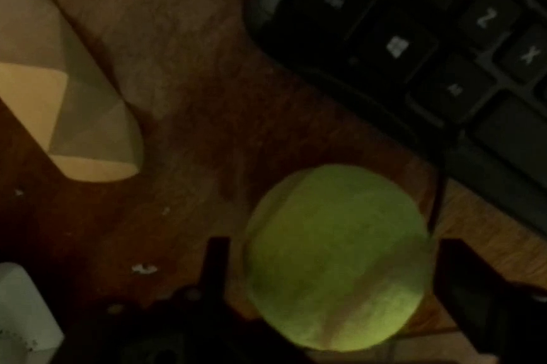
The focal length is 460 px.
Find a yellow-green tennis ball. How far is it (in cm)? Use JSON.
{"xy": [339, 245], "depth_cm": 13.3}
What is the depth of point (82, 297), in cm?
21.2
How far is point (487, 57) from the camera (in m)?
0.143
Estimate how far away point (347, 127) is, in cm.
17.2
